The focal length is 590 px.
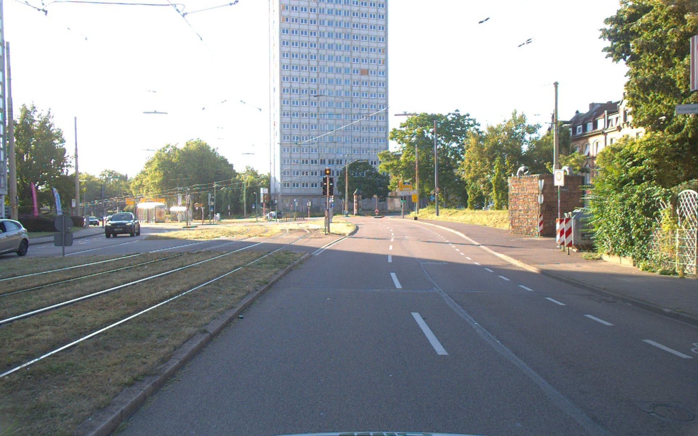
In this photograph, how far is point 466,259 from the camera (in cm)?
2065

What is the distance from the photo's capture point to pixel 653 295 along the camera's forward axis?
1143 cm

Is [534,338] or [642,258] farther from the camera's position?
[642,258]

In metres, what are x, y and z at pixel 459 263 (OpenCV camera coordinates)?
(3.38, 1.52, 18.94)

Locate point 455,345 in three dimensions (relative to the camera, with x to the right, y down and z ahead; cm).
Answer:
(125, 154, 725)

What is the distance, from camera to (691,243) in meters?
14.5

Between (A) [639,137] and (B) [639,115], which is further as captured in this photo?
(B) [639,115]

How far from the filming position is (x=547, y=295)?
12100mm

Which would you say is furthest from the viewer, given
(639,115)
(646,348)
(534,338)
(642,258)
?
(639,115)

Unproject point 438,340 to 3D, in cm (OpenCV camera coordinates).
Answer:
(108, 155, 760)

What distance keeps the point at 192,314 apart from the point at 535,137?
230 ft

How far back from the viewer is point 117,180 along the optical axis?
67.6 metres

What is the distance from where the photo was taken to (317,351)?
6.74 meters

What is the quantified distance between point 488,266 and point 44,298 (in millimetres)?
12734

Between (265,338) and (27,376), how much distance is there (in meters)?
3.09

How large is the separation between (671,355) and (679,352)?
177 millimetres

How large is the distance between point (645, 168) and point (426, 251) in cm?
881

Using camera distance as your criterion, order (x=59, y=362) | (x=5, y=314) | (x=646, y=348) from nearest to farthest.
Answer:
(x=59, y=362) < (x=646, y=348) < (x=5, y=314)

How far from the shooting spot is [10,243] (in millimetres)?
22586

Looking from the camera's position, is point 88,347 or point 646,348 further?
point 646,348

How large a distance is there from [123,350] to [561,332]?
568 cm

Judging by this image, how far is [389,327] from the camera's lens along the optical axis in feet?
27.5

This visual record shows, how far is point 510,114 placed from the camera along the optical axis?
237ft
